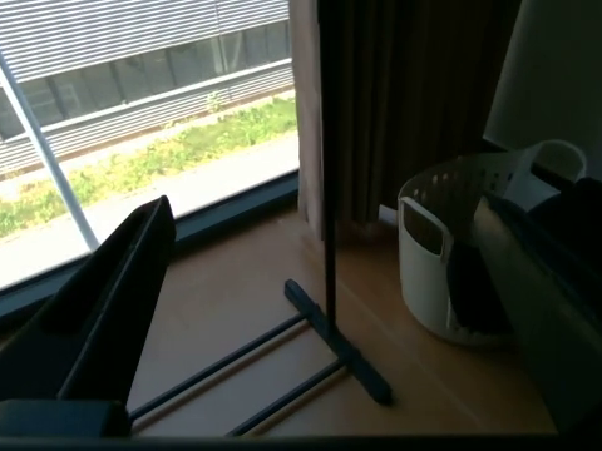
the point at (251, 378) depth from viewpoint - 1089 millimetres
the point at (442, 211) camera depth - 1155 millimetres
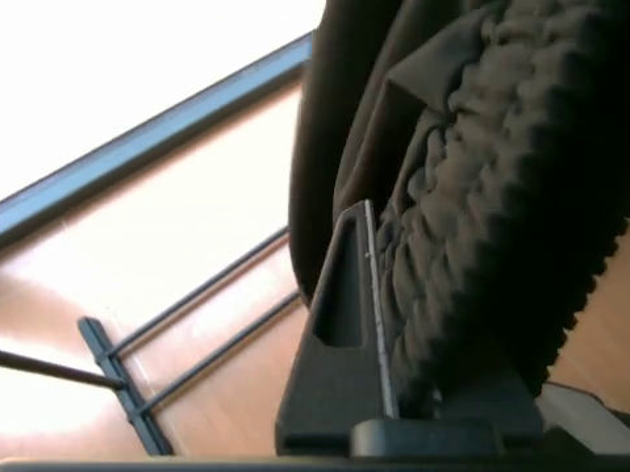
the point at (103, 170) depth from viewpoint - 1264 millimetres
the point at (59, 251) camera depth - 1219 millimetres
